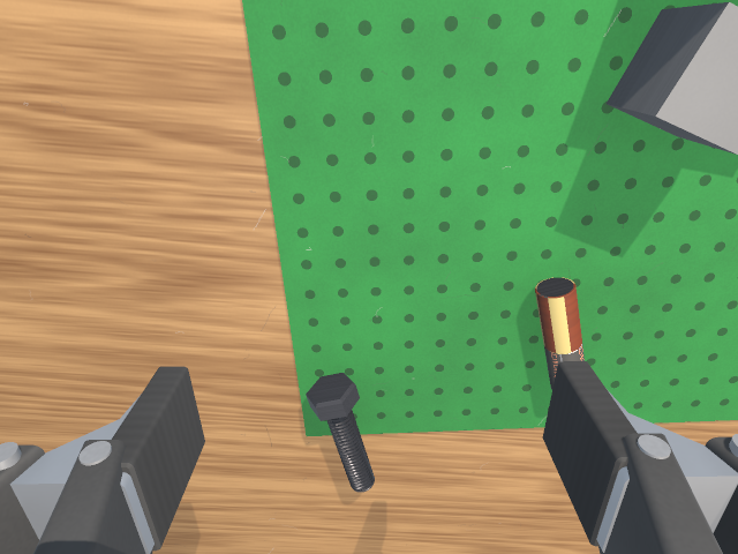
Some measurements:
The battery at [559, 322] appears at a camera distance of 6.6 in.
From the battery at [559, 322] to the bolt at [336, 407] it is 3.6 in.
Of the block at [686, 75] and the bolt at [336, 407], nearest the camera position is the block.
